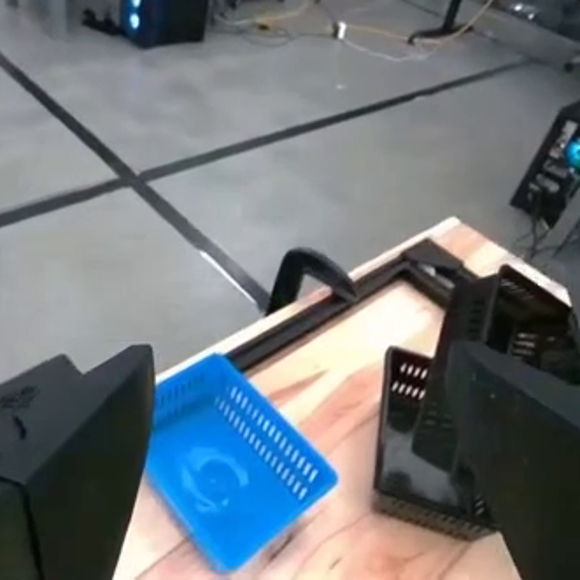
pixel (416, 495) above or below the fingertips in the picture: below
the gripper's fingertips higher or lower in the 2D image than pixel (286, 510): higher
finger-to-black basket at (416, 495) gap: 385 mm
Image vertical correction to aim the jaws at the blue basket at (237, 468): down
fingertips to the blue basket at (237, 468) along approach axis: 305 mm
